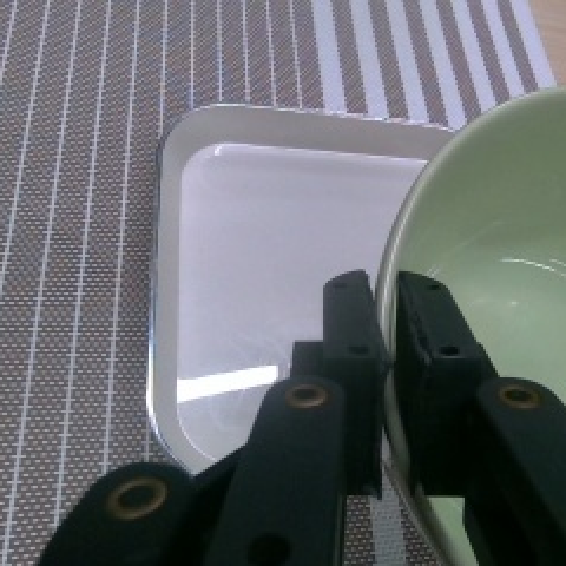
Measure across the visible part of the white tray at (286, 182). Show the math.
Actual size ≈ 14.4 cm
Edges: (153, 424), (320, 114)
Size in pixels = √((320 − 153)² + (424 − 114)²) = 352 px
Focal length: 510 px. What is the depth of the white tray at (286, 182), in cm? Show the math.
Depth = focal length × actual size / size in pixels = 510 × 14.4 / 352 = 20.9 cm
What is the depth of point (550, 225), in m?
0.174
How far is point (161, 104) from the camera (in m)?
0.226
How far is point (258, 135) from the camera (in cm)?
22.5
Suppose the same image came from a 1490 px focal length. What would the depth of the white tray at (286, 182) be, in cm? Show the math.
Depth = focal length × actual size / size in pixels = 1490 × 14.4 / 352 = 61.0 cm
